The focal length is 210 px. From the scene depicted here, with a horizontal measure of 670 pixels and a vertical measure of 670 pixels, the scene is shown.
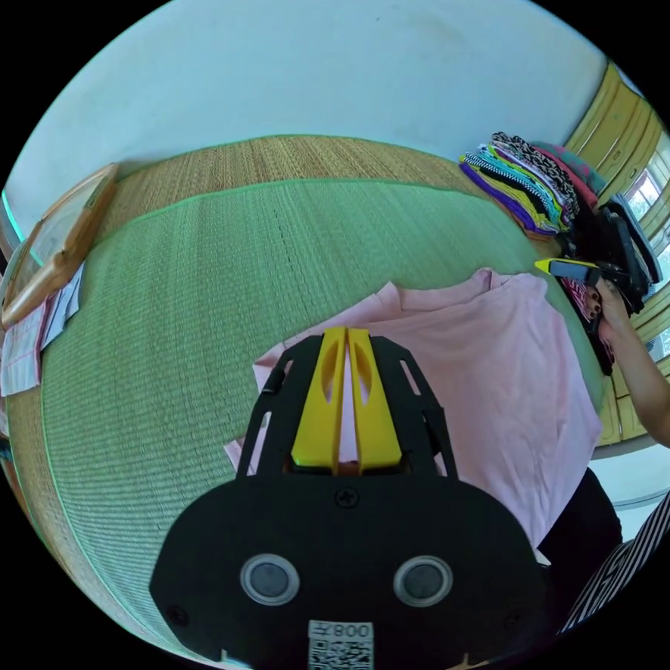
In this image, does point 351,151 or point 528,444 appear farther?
point 351,151

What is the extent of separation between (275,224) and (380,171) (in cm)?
34.6

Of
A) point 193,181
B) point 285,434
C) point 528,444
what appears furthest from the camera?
point 193,181

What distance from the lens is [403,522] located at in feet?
0.129

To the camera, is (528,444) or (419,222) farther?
(419,222)

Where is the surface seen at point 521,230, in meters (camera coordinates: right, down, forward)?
(0.675, -0.389, 0.533)

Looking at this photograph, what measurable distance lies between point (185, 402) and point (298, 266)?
8.48 inches

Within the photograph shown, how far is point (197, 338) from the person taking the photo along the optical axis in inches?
8.65

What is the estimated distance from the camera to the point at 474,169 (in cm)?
57.7

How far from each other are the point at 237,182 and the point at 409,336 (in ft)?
1.414

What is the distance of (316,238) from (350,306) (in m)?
0.127

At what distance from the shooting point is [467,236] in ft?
1.311

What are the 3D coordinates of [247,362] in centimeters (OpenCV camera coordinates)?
(-9.5, 2.9, 22.1)

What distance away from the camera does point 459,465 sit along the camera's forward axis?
20.0cm

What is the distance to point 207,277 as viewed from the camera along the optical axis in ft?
0.827

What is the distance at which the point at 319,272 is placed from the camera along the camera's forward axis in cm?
28.0

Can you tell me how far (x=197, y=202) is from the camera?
11.94 inches

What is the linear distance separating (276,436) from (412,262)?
33.1cm

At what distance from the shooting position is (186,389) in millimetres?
197

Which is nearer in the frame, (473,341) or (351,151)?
(473,341)

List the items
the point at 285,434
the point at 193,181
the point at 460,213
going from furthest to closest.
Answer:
the point at 460,213 → the point at 193,181 → the point at 285,434

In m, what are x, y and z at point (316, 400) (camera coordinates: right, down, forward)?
(-0.007, 0.026, 0.081)

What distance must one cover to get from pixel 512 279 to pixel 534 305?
3.03 inches
